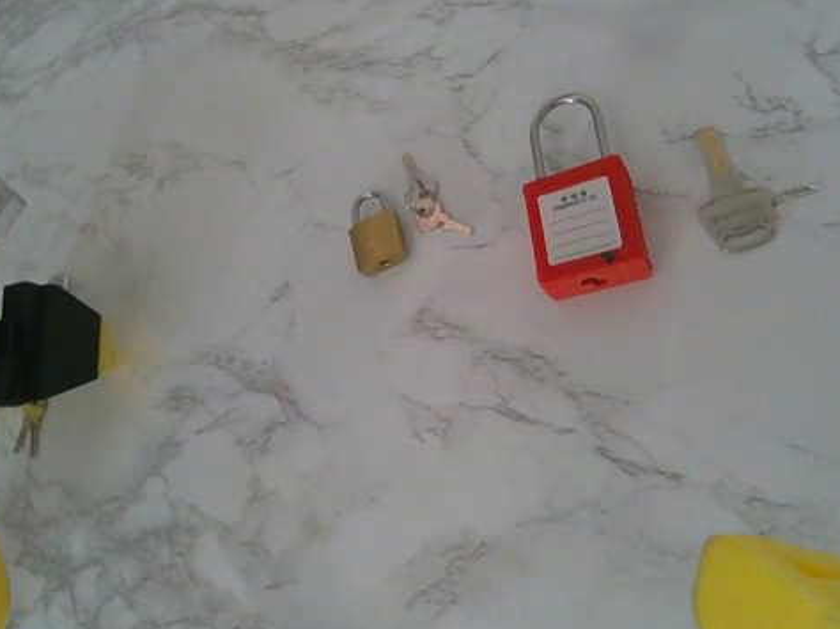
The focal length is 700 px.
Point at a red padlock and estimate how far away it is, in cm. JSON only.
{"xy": [587, 232], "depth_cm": 25.8}
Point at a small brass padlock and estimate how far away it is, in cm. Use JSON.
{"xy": [374, 236], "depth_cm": 32.5}
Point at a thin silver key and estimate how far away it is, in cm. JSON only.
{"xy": [738, 215], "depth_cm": 24.9}
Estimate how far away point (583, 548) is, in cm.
24.3
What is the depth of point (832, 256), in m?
0.23
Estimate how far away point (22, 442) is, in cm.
43.9
